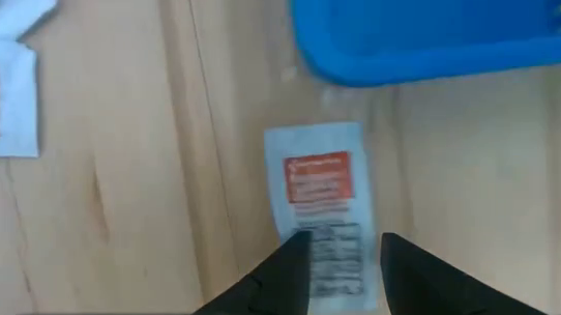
end effector to the blue bin @ (372, 41) axial: 2 centimetres
the orange label @ (319, 181) camera distance: 11 centimetres
left-right and up-down from the tool axis to the orange label @ (319, 181): left by 1 centimetre, up by 2 centimetres
the white packet @ (315, 153) lateral position vs fingertips: left by 1 centimetre
